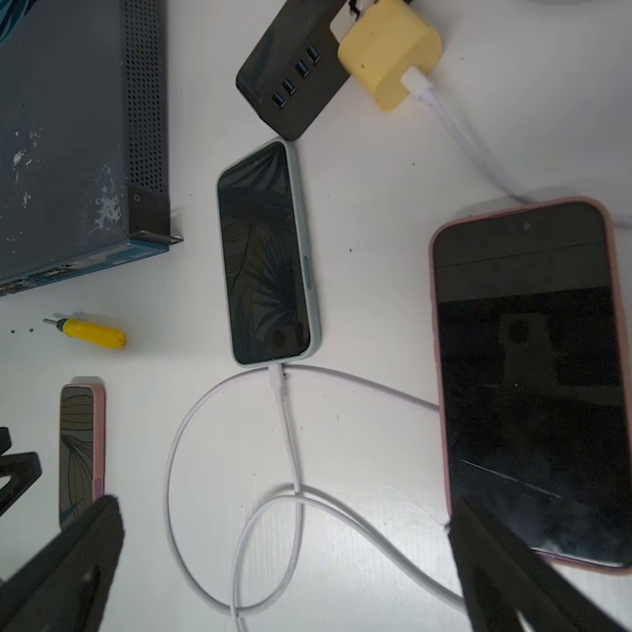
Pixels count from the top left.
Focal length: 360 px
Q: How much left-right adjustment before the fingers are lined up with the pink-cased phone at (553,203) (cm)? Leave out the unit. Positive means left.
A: -12.2
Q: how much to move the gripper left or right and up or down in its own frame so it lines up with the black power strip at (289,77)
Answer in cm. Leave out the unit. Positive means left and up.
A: -0.2, 11.0
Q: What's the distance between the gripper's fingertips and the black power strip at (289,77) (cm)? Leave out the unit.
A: 22.1
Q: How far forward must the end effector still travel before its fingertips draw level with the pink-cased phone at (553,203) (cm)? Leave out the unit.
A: 10.4
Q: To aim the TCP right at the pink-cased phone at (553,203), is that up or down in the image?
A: up
